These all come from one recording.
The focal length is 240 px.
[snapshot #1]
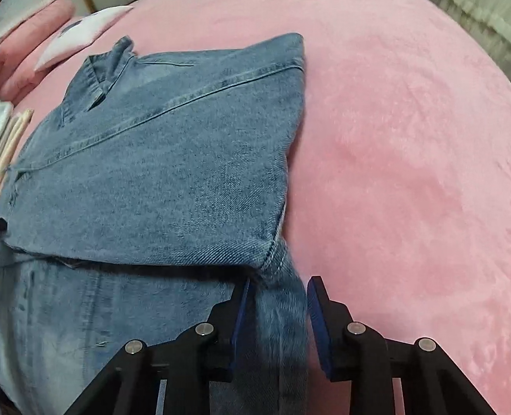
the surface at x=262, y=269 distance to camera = 12.0 cm
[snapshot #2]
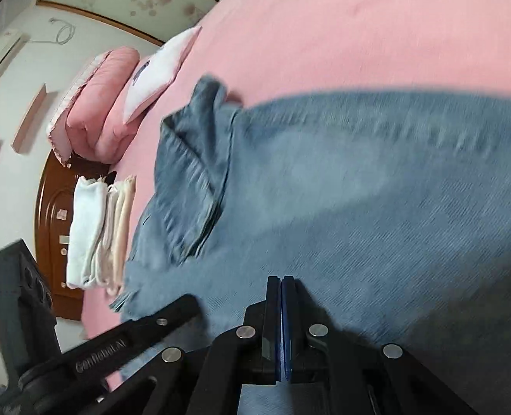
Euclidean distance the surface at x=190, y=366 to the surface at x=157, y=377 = 1.2 cm
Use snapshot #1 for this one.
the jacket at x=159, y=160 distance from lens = 17.4 cm
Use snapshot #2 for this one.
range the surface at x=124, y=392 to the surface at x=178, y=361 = 2.1 cm
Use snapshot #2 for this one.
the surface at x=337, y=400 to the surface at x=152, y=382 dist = 5.1 cm
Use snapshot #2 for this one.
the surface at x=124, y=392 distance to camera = 4.4 cm
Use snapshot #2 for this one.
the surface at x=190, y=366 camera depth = 6.0 cm
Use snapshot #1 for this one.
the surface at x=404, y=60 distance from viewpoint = 18.0 cm
